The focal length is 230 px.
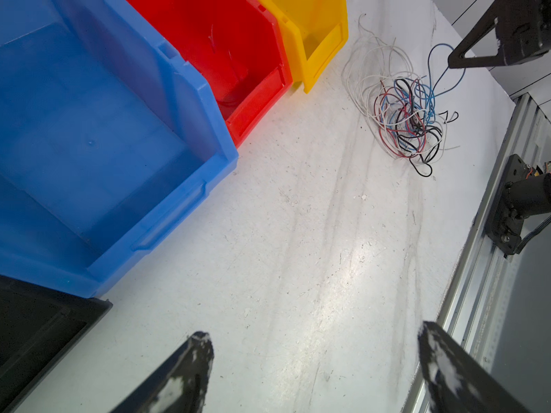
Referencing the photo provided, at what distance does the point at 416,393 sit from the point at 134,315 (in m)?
0.339

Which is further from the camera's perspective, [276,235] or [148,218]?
[276,235]

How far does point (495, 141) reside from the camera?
418 millimetres

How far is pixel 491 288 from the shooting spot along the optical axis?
1.122 ft

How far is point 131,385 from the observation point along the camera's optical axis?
21.7 centimetres

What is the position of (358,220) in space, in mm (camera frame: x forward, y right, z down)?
(304, 114, 18)

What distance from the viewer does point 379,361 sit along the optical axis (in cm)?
27.4

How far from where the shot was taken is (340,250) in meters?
0.289

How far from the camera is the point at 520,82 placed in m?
0.468

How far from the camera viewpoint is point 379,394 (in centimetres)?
26.6

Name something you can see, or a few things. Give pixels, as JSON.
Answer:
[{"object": "black bin", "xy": [13, 339]}]

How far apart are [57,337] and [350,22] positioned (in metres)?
0.498

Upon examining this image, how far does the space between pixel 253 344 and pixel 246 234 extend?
4.25 inches

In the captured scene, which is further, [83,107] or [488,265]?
[488,265]

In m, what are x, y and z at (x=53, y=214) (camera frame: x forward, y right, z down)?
(0.225, -0.190, 0.006)

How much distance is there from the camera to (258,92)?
0.835 feet

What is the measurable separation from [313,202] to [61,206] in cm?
24.5

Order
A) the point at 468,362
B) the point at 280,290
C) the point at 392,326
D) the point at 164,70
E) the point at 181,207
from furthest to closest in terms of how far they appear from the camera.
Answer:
the point at 392,326
the point at 280,290
the point at 181,207
the point at 164,70
the point at 468,362
